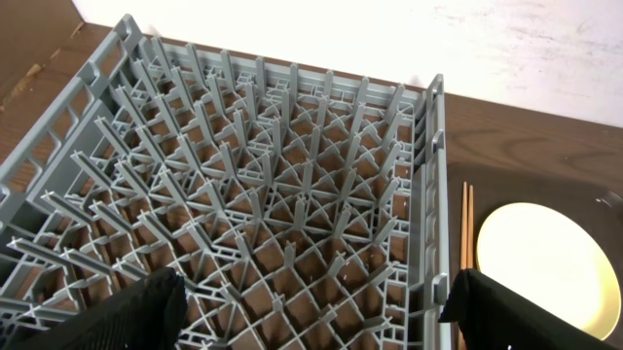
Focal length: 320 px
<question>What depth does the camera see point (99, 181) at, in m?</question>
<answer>It's roughly 0.412 meters from the lens.</answer>
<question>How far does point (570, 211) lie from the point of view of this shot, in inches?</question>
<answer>Close to 18.8 inches.</answer>
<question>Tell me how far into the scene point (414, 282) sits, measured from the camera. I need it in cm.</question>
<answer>Roughly 38.1 centimeters.</answer>
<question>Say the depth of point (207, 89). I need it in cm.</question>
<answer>53.6 centimeters or so.</answer>
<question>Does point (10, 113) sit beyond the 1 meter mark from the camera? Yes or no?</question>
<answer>No</answer>
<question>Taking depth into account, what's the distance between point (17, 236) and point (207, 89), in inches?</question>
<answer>approx 12.7 inches</answer>
